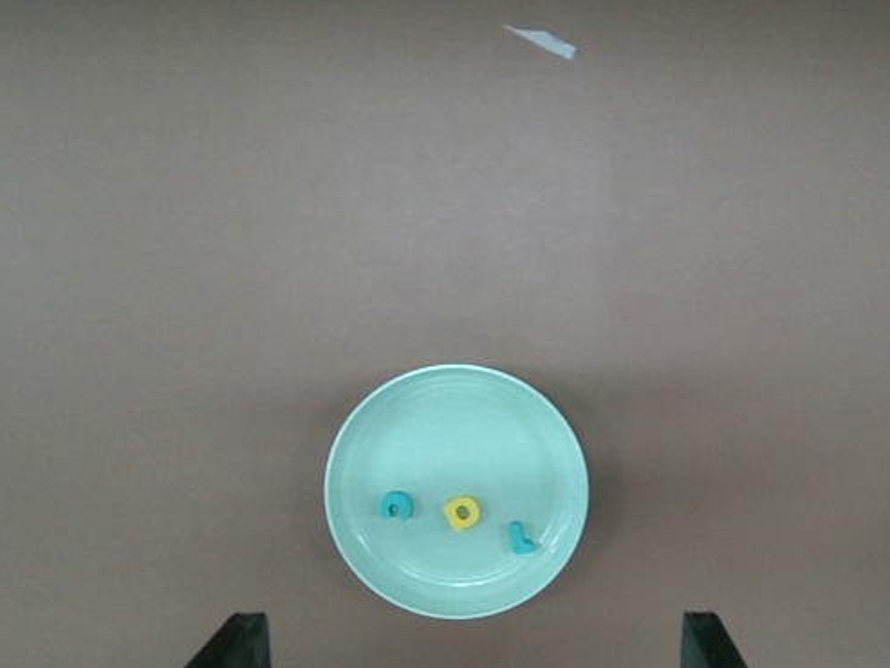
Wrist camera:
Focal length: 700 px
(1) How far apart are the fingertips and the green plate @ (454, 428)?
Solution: 377 mm.
